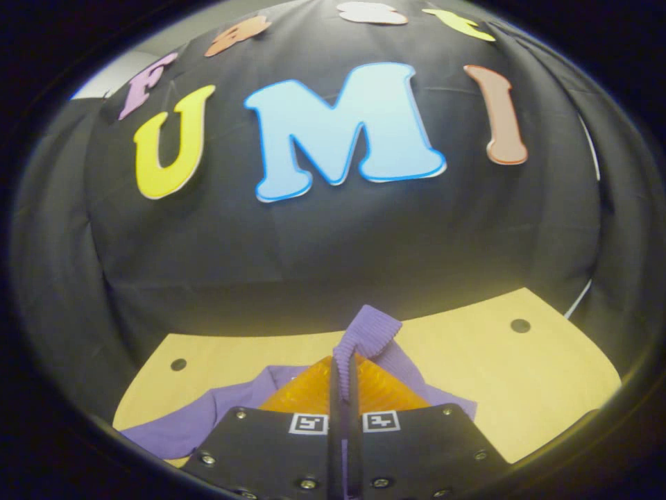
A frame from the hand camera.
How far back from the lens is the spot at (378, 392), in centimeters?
about 8.6 centimeters

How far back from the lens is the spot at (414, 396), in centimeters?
about 7.9 centimeters

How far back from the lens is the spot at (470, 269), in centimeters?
about 43.8 centimeters

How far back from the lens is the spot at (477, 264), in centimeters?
about 43.4 centimeters

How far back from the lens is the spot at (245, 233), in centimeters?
about 44.4 centimeters

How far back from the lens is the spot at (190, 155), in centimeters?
about 40.5 centimeters

